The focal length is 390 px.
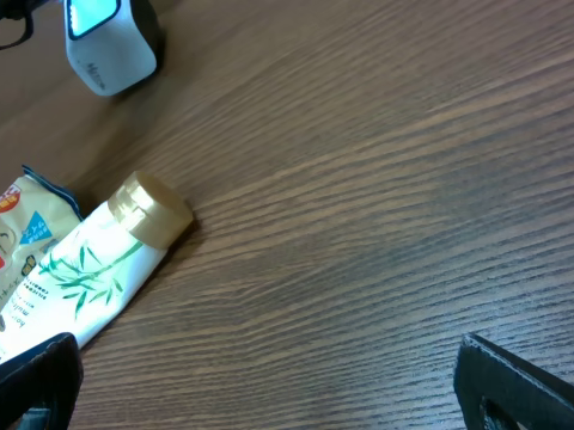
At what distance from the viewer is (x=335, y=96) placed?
0.255 meters

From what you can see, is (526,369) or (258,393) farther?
(258,393)

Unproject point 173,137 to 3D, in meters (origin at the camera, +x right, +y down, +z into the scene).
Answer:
(-0.098, -0.067, 0.331)

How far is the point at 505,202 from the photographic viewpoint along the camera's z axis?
0.550 feet

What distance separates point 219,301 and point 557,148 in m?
0.176

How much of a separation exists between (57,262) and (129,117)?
220 mm

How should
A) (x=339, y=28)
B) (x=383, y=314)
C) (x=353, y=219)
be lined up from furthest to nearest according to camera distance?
1. (x=339, y=28)
2. (x=353, y=219)
3. (x=383, y=314)

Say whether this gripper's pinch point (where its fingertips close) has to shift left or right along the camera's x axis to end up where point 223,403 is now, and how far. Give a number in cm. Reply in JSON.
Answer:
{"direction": "left", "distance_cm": 2.5}

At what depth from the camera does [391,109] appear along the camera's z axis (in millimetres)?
226

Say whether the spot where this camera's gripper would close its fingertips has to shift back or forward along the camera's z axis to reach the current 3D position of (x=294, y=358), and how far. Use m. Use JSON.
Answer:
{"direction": "forward", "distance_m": 0.081}

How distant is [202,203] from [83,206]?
15.6cm

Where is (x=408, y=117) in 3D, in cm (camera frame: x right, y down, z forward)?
(6.6, -5.4, 21.7)

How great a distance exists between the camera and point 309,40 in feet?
1.003

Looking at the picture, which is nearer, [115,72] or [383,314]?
[383,314]

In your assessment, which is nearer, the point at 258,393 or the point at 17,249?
the point at 258,393

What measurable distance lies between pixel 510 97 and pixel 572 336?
0.376 ft

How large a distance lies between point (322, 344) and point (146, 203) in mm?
126

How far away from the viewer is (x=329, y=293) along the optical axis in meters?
0.185

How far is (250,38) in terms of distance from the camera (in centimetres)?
35.5

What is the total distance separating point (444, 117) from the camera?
20.5 cm

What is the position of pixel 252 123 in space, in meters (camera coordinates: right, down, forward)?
(-0.025, -0.067, 0.285)

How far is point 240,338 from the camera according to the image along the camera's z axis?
195mm

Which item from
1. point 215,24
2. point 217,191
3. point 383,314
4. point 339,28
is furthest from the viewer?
point 215,24

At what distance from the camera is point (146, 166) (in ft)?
1.075

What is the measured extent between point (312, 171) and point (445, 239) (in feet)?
0.287

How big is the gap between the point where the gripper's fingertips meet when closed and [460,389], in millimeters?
48

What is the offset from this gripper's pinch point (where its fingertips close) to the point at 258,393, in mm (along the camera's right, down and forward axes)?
(-7, 47, 81)
